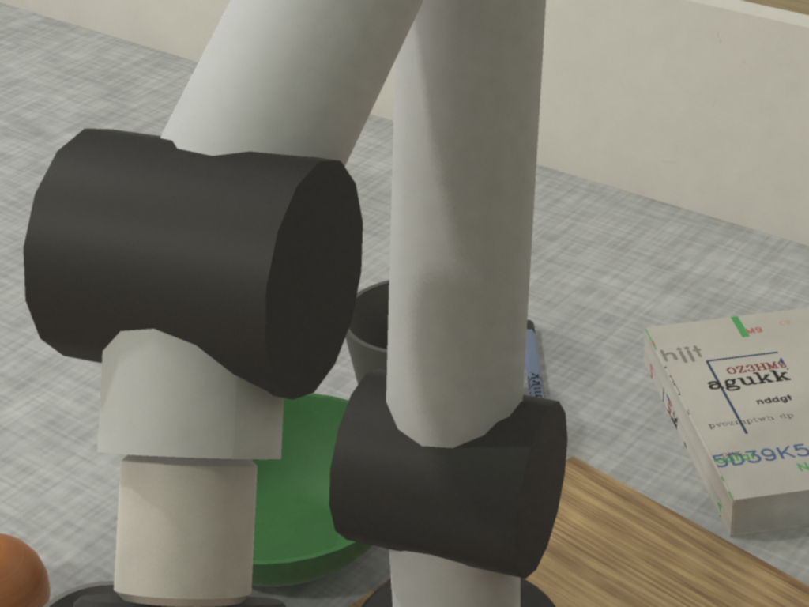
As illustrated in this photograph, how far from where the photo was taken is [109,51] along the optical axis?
1625mm

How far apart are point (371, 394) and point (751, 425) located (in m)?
0.321

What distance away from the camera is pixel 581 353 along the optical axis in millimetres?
1147

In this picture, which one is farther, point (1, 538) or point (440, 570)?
point (1, 538)

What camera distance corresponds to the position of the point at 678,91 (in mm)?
1265

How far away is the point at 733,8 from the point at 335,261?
68.9 centimetres

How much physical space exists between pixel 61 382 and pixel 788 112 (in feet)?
1.813

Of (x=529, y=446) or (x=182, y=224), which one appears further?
(x=529, y=446)

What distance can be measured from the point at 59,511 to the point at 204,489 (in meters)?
0.477

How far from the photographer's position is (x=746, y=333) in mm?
1108

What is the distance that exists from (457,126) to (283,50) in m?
0.141

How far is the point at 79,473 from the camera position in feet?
3.471

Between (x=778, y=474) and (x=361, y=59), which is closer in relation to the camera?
(x=361, y=59)

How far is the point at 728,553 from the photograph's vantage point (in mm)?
962

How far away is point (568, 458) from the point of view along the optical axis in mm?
1044

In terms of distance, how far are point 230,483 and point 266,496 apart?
0.446 m

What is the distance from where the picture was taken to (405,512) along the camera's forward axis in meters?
0.781

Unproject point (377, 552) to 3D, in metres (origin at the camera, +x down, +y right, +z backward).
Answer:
(0.146, -0.016, -0.980)

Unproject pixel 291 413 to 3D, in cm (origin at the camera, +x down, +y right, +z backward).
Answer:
(6.8, -7.0, -103.5)

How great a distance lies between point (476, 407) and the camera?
0.767 m

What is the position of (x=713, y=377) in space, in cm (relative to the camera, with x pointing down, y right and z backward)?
(4.7, 19.7, -106.7)

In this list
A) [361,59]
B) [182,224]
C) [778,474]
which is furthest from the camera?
[778,474]

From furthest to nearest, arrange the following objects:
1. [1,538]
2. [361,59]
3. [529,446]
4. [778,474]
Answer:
[778,474]
[1,538]
[529,446]
[361,59]
